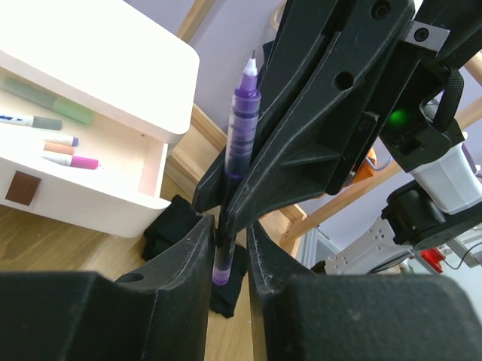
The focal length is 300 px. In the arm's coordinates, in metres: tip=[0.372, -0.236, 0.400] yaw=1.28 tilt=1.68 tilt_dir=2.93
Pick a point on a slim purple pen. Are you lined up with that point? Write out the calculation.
Slim purple pen: at (246, 98)
Going straight down, the gripper lands at: (230, 221)
Offset right in the picture ≈ -0.035 m, ignoring height (the point only appears right of the landing spot because of the viewpoint)
Offset up in the picture ≈ -0.007 m, ignoring height (the point only appears above the landing spot because of the viewpoint)
Picture right, in the arm's axes = (cos(yaw), sin(yaw)) = (cos(1.28), sin(1.28)) = (0.287, 0.958)
Picture up, in the arm's axes = (-sin(yaw), cos(yaw)) = (-0.958, 0.287)
Move = offset right * picture right + offset up * picture up = -0.035 * (0.287, 0.958) + (-0.007) * (-0.958, 0.287) = (-0.003, -0.036) m
New position = tip + move = (0.372, -0.236) + (-0.003, -0.036) = (0.369, -0.272) m
Distance to move = sqrt((-0.003)^2 + (-0.036)^2) = 0.036 m
Lined up (within 0.02 m)? 0.036 >= 0.02, so no
